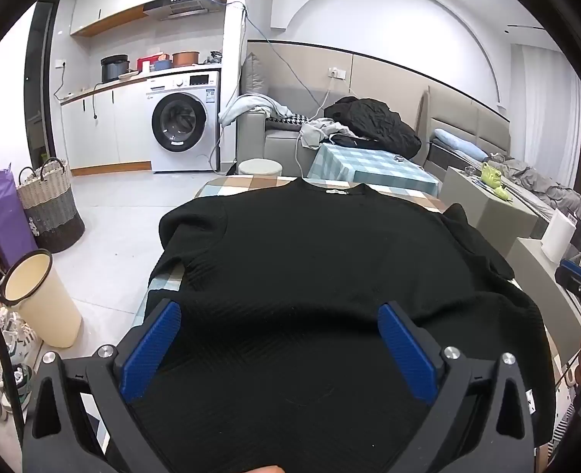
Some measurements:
Looking at this photo, is the surface at 370,392 or the surface at 298,250 farther from where the picture was taken? -> the surface at 298,250
Using depth, how far is the surface at 323,374 from the surface at 169,128, in centimeters? -> approx. 245.3 cm
Which would the camera see as farther away: the surface at 169,128 or the surface at 323,374? -> the surface at 169,128
camera to the surface at 136,75 distance pls
Use centimeters. -> approx. 176.1 cm
